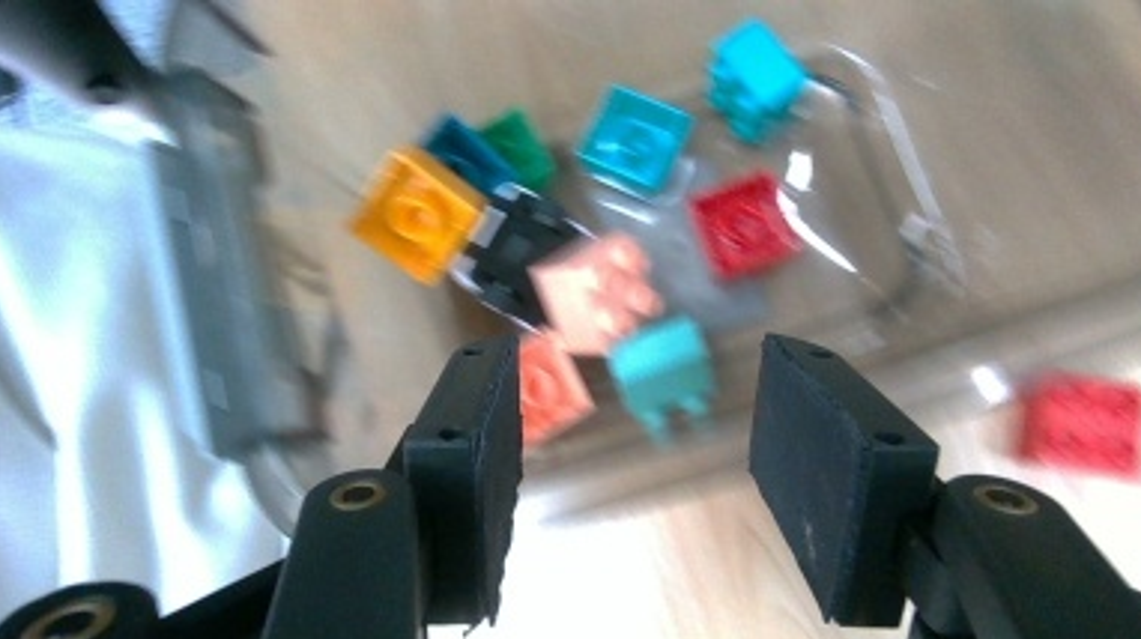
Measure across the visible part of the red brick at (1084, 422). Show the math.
Actual size: about 3.4 cm
Edge pixels: (1077, 474), (1091, 377)
Size in the image = sqrt((1091 - 1077)^2 + (474 - 377)^2) = 98 px
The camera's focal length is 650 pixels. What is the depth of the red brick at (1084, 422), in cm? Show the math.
Distance from the camera = focal length * actual size / size in the image = 650 * 3.4 / 98 = 22.6 cm
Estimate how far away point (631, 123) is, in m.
0.25
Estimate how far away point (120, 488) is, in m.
0.25
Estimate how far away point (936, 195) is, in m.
0.25
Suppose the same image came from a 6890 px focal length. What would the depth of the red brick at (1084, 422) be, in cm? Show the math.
Distance from the camera = focal length * actual size / size in the image = 6890 * 3.4 / 98 = 239.0 cm
